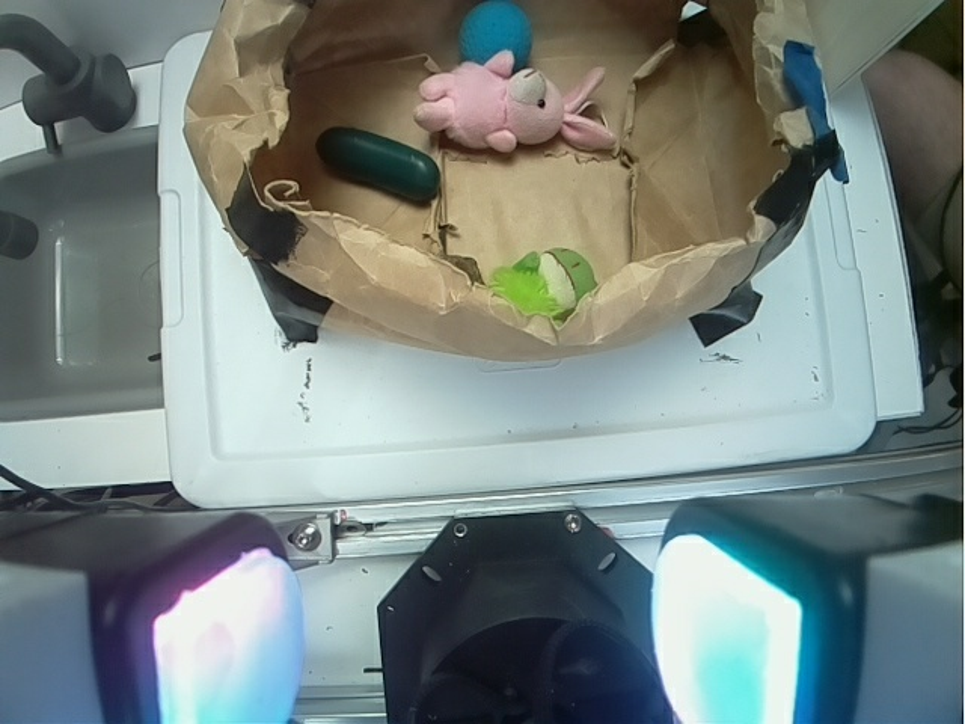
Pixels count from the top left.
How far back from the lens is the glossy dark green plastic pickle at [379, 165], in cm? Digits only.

27

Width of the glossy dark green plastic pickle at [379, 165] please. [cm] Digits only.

3

